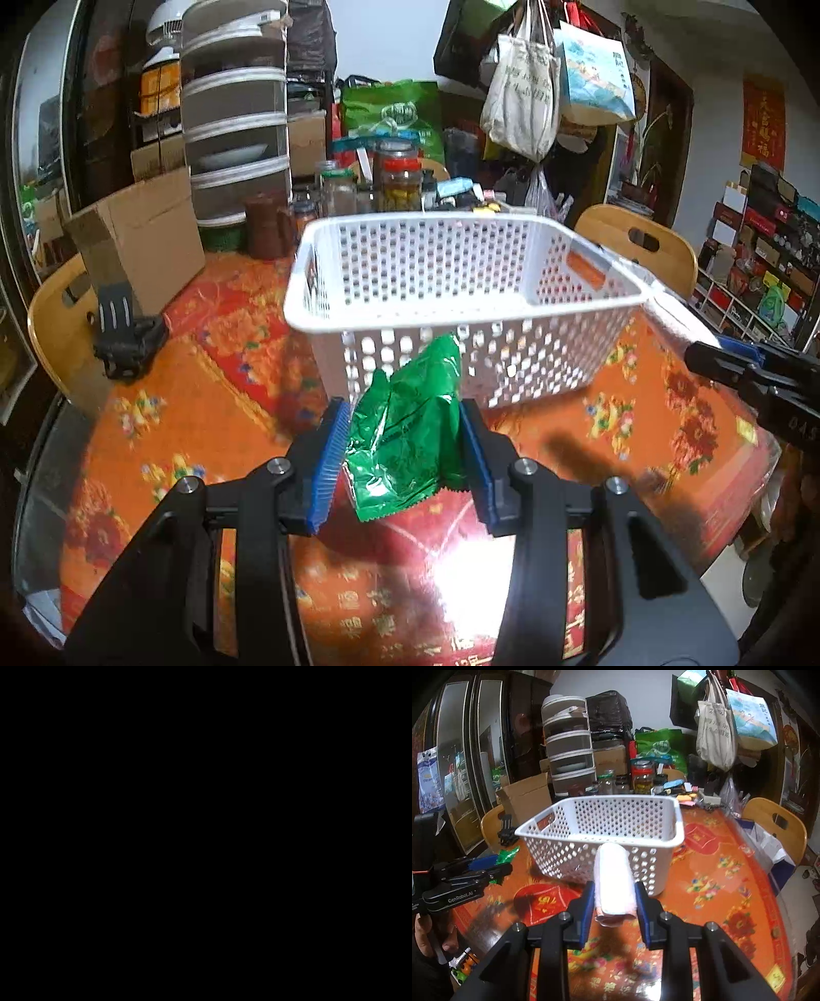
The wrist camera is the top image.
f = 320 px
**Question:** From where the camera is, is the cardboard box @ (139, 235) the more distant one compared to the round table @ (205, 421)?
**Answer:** Yep.

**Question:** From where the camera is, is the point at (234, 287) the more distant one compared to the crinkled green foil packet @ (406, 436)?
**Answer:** Yep.

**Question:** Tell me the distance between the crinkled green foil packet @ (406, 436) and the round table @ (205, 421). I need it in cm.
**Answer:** About 24.4 cm.

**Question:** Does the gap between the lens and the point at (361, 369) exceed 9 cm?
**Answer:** Yep.

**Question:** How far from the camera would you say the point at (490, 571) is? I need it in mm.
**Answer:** About 160 mm.

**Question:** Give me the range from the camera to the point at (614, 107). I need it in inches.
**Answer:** About 23.9 in.

